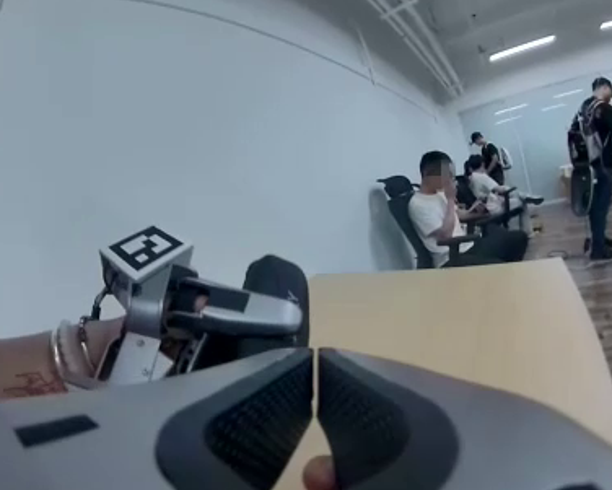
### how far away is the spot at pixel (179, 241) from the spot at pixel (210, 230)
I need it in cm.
The distance is about 70.8 cm.

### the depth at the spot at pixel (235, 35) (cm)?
Around 99.5 cm.

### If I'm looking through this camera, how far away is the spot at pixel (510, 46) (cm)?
Depth: 276.2 cm.

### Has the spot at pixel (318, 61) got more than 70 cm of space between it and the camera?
yes

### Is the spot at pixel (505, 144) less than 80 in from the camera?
no

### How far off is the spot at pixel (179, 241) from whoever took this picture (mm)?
Estimated at 218 mm.

